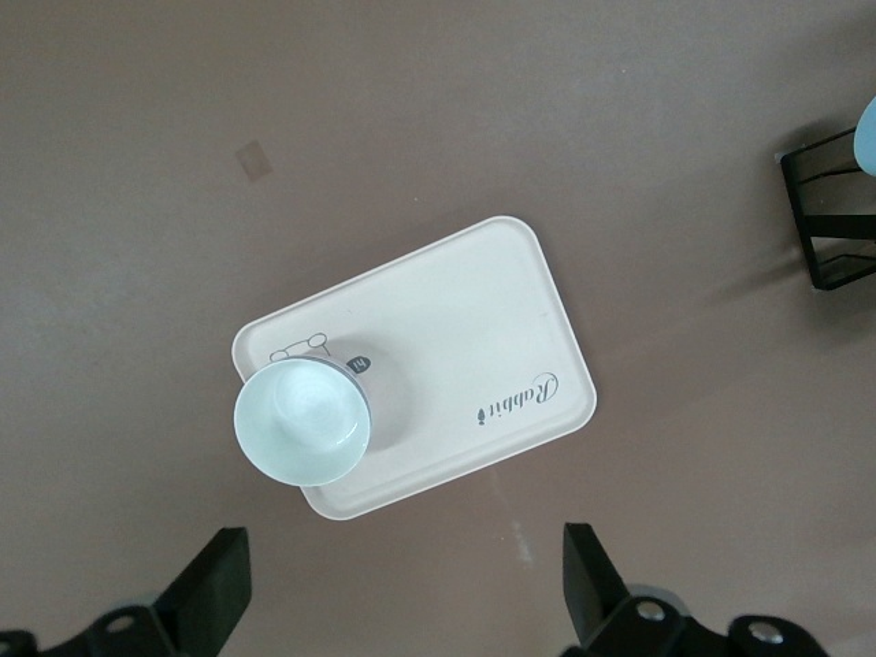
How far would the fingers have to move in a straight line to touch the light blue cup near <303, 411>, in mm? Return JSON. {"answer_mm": 362}
